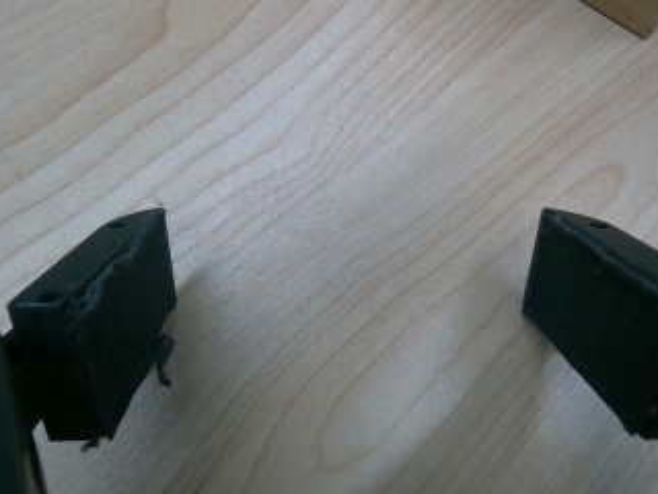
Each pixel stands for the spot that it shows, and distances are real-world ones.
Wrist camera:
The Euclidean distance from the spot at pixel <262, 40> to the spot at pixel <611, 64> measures 10.4 centimeters.
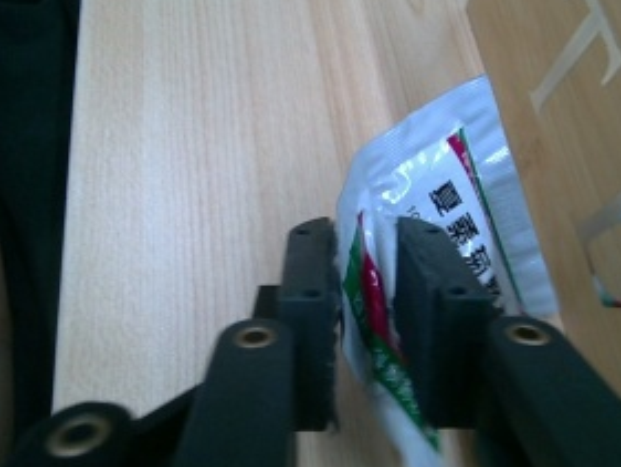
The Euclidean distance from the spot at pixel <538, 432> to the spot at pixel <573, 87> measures 10.5 centimeters.
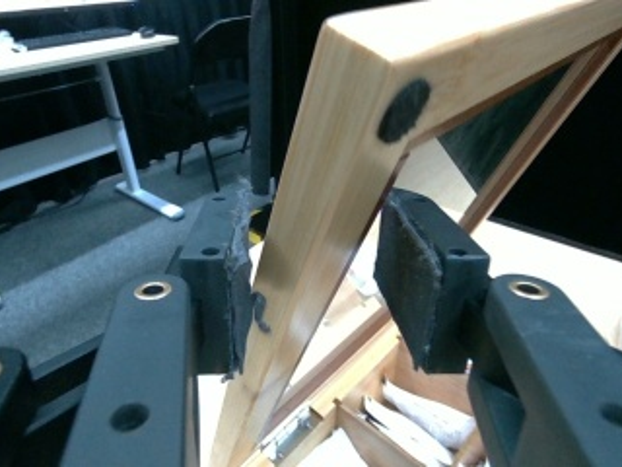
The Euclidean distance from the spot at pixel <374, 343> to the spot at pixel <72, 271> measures 158.5 centimeters.
